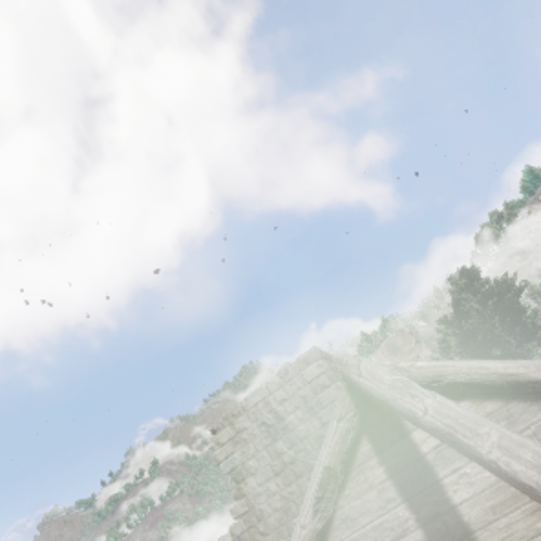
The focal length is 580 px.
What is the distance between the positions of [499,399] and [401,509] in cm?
195

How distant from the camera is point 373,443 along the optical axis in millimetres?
8062

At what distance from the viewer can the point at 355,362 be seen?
8.00 m

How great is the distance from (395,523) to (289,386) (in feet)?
30.6

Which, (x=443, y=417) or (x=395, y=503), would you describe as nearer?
(x=443, y=417)

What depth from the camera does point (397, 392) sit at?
6974mm

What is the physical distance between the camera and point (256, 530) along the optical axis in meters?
16.1

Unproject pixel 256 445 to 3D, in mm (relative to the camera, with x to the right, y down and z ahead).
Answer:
(-421, 5251, 16871)

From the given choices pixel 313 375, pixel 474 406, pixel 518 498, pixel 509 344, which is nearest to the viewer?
pixel 518 498

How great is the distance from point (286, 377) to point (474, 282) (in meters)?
46.6

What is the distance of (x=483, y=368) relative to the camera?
24.5 ft

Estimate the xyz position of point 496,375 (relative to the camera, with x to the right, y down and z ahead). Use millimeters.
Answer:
(2786, 1356, 7356)

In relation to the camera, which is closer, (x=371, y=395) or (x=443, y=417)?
(x=443, y=417)

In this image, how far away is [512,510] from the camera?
23.2ft

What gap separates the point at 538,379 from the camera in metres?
7.13

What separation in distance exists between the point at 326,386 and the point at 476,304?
4617 centimetres

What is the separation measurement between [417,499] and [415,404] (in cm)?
190

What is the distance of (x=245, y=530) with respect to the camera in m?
16.3

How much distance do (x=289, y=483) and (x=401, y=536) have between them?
8.96m

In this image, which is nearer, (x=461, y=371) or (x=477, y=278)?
(x=461, y=371)

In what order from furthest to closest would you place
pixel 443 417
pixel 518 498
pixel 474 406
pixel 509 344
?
pixel 509 344 > pixel 474 406 > pixel 518 498 > pixel 443 417

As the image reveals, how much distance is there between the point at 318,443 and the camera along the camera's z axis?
16072 millimetres

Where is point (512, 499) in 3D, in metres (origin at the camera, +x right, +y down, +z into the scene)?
(2.94, 2.84, 7.10)
